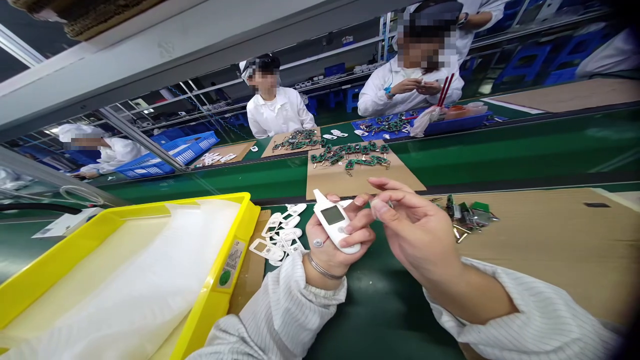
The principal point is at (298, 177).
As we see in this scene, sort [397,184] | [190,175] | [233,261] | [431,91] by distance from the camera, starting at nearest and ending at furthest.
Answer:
[397,184], [233,261], [431,91], [190,175]

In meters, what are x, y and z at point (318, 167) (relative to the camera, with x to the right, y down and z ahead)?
(0.074, -0.051, 0.582)

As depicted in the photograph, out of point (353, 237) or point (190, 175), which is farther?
point (190, 175)

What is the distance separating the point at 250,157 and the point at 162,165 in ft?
1.746

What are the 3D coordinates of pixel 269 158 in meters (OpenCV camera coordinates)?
(-0.149, -0.132, 0.803)

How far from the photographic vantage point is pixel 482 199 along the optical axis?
344mm

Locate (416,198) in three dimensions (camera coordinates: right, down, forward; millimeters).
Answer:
(126, 30, 168)

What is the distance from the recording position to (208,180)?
1.035 m

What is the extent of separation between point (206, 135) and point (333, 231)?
139.6cm

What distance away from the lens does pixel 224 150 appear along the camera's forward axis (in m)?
1.058

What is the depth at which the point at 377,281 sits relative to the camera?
278mm

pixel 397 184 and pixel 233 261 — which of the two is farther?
pixel 233 261

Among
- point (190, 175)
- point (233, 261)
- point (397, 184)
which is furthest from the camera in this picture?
point (190, 175)

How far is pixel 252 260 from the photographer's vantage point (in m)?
0.363

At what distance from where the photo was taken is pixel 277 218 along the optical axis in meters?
0.436

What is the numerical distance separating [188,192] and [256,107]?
92.7 cm

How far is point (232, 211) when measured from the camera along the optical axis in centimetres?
41.7

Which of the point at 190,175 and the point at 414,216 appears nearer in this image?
the point at 414,216

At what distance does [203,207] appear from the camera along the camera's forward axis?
1.552 feet

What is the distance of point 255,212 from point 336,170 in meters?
0.317

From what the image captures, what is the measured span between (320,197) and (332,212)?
3.0cm

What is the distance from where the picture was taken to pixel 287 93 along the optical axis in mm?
1027

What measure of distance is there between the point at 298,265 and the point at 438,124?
2.464ft
